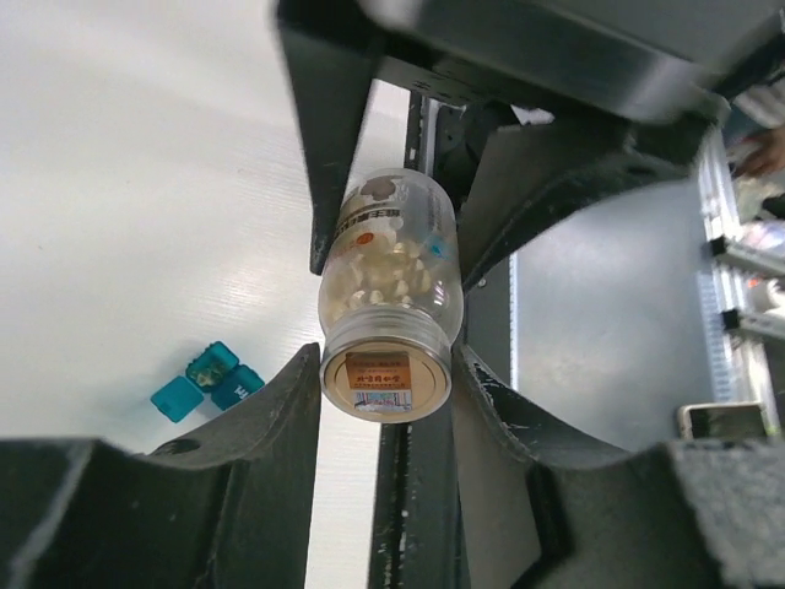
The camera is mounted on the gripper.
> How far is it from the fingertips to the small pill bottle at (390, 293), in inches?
0.8in.
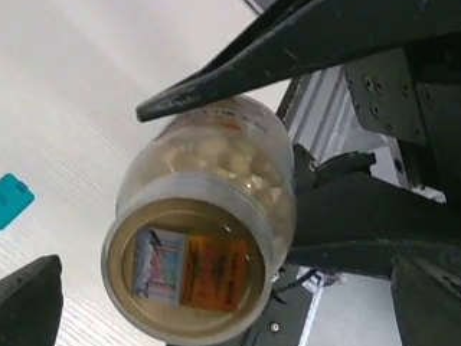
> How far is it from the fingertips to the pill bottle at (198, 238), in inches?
0.9in.
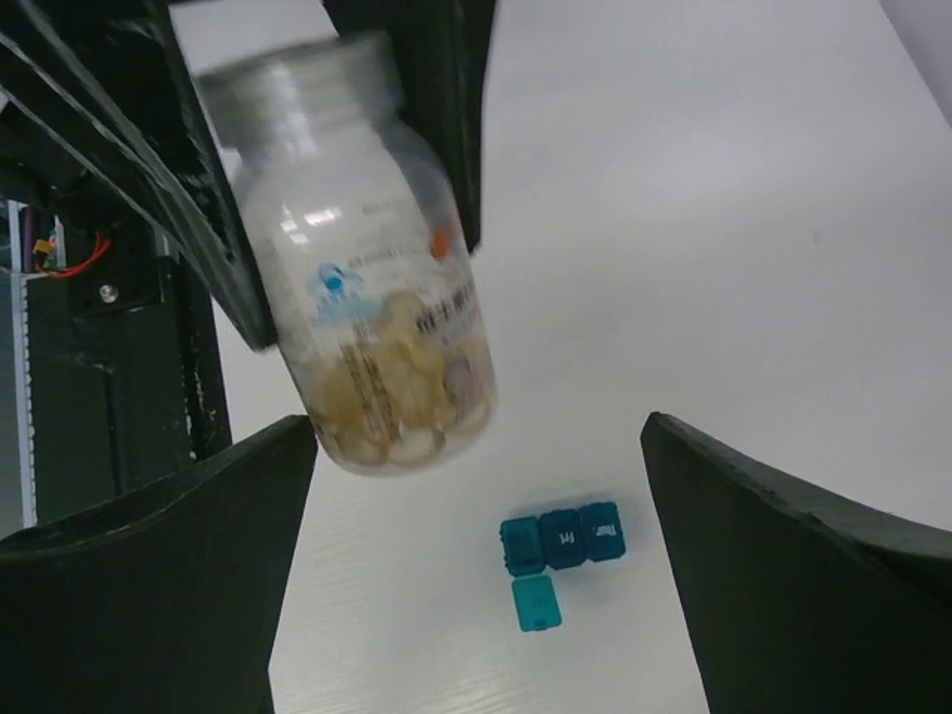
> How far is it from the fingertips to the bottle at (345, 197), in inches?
2.6in.
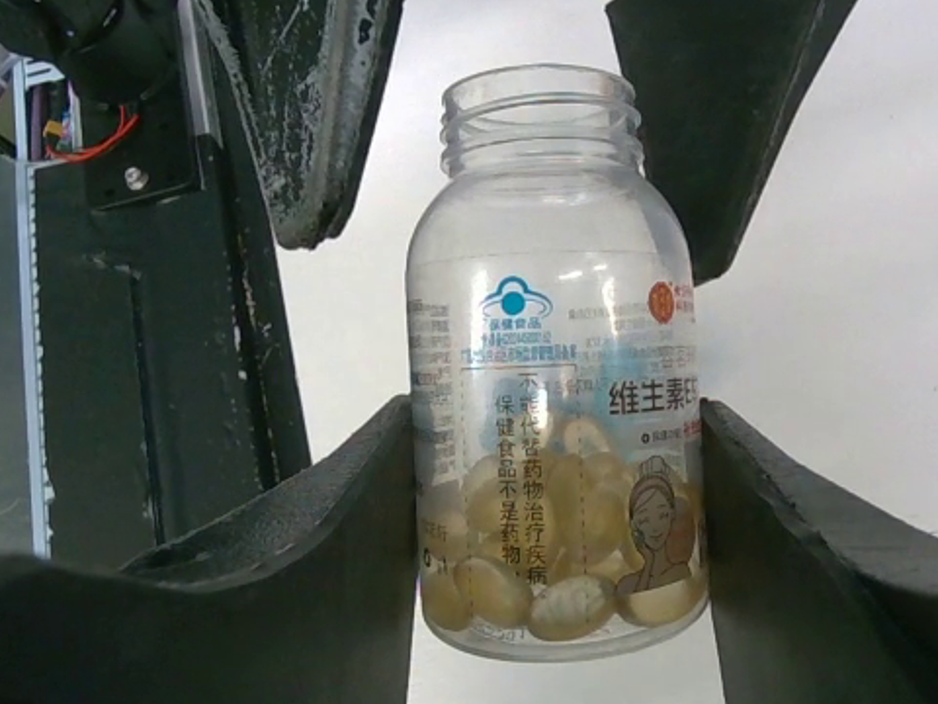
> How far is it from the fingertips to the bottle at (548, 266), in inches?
1.7in.
